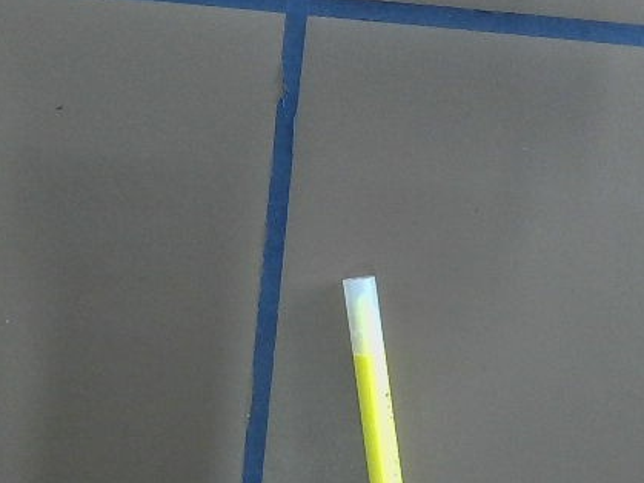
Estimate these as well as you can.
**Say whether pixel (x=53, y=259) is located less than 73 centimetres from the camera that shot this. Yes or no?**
yes

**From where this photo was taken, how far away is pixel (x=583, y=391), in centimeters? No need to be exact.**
About 34 centimetres.

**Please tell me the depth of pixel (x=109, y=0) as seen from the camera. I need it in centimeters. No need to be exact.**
That's 34 centimetres.

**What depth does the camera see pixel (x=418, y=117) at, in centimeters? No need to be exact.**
It's roughly 34 centimetres from the lens.

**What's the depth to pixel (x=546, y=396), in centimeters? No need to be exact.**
The camera is 34 centimetres from pixel (x=546, y=396).

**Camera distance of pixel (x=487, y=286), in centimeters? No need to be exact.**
34 centimetres, roughly.

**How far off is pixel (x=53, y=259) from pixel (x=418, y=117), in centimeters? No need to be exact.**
About 19 centimetres apart.

